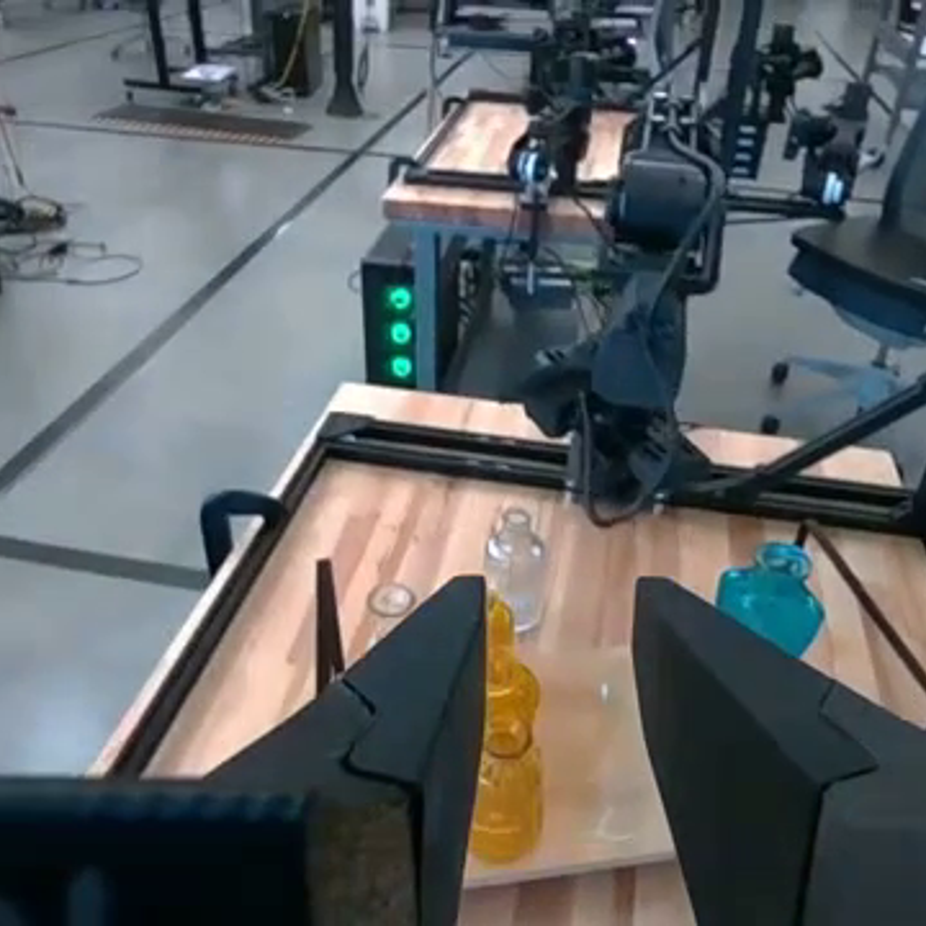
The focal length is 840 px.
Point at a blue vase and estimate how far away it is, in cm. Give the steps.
Location: (765, 595)
Endpoints: (743, 569), (821, 617)
Span in pixels = √((821 - 743)² + (617 - 569)²) = 92 px
Real span ≈ 7.3 cm
Distance = focal length × real span / span in pixels = 840 × 7.3 / 92 = 66.7 cm
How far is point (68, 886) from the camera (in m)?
0.036
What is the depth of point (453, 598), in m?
0.098
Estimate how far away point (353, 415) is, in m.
1.122
